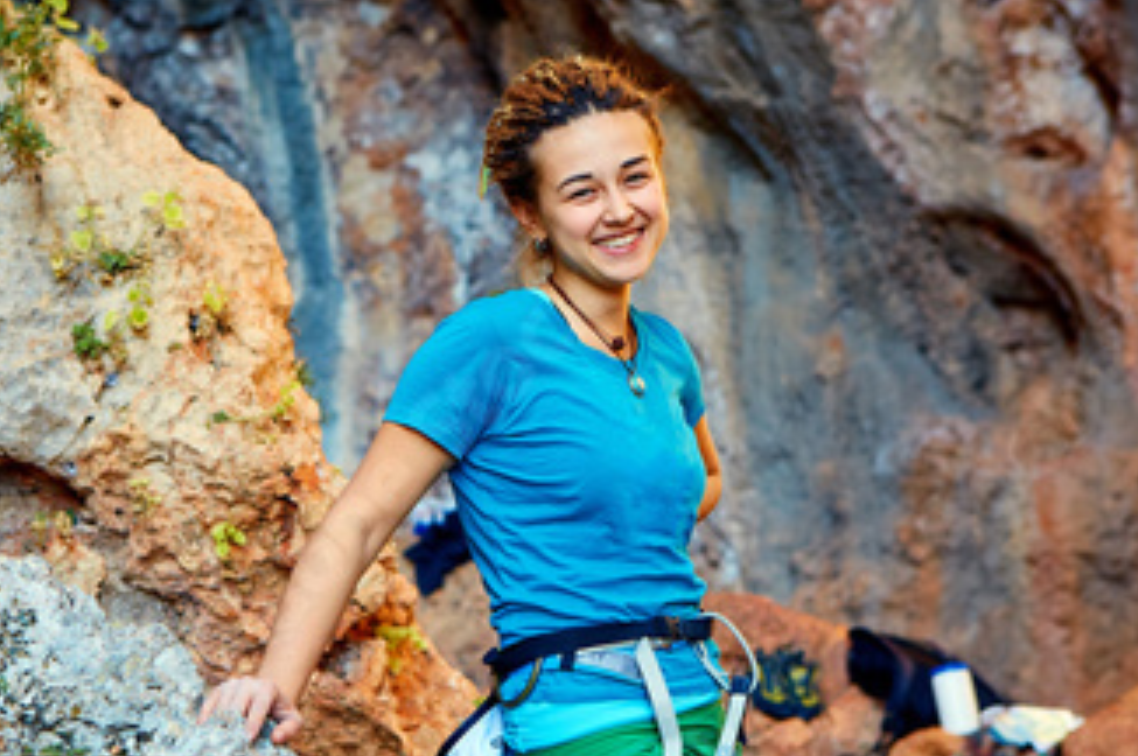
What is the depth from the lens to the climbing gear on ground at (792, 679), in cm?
565.6
